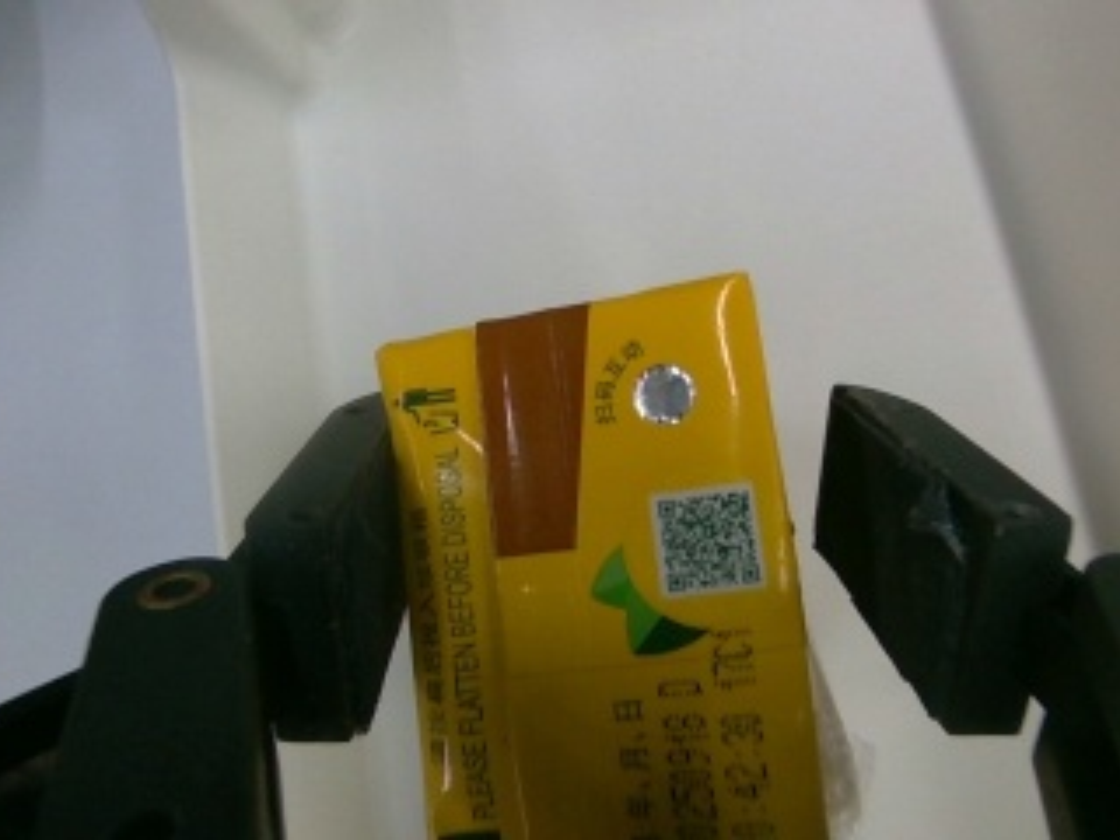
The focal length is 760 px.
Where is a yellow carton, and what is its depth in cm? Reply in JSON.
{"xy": [610, 638], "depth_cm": 7.1}
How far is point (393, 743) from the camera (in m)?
0.18
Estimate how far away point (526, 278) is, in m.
0.19
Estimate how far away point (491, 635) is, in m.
0.07
